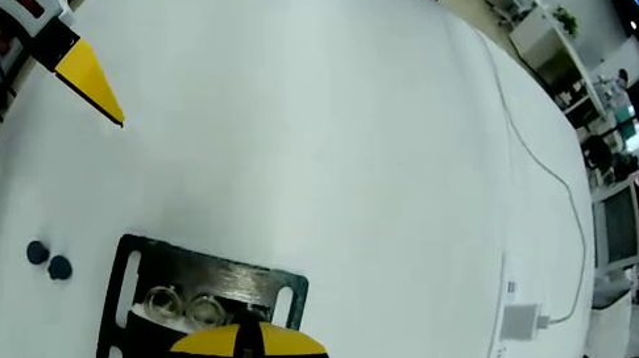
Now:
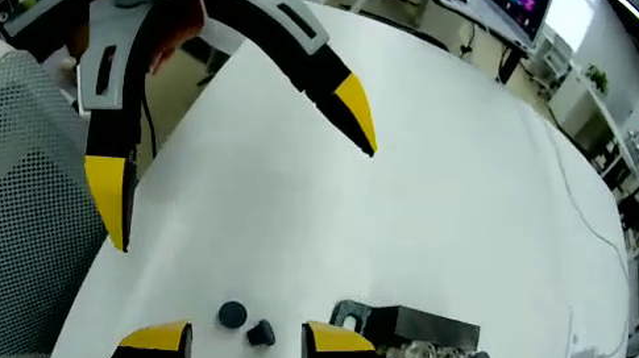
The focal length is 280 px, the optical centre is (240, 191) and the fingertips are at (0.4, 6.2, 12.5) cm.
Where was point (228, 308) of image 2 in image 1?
[33, 247]
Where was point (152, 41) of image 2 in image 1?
out of view
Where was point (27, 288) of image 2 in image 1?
out of view
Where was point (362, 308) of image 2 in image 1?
[144, 242]
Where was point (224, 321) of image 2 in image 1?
[31, 259]
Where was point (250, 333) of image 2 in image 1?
[50, 268]
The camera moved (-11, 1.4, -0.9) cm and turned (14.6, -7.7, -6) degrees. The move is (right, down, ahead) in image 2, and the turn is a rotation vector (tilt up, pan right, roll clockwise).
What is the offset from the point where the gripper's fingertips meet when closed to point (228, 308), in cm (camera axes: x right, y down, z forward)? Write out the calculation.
Same point in image 1: (33, 247)
Lens distortion: too large to triangulate
Estimated depth ≈ 16.5 cm
Right of the camera ≈ -0.7 cm
Down from the camera ≈ 7.4 cm
Offset = (right, down, depth) - fingertips = (-0.7, 7.4, 16.5) - (0.4, 6.2, 12.5) = (-1.1, 1.2, 4.0) cm
Is that point where the fingertips would close? no
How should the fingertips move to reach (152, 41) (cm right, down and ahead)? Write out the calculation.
Same point in image 1: out of view, so can't triangulate
Estimated depth ≈ 13.2 cm
Right of the camera ≈ -4.9 cm
Down from the camera ≈ -8.2 cm
Offset = (right, down, depth) - fingertips = (-4.9, -8.2, 13.2) - (0.4, 6.2, 12.5) = (-5.3, -14.4, 0.7) cm
Is that point where the fingertips would close? no
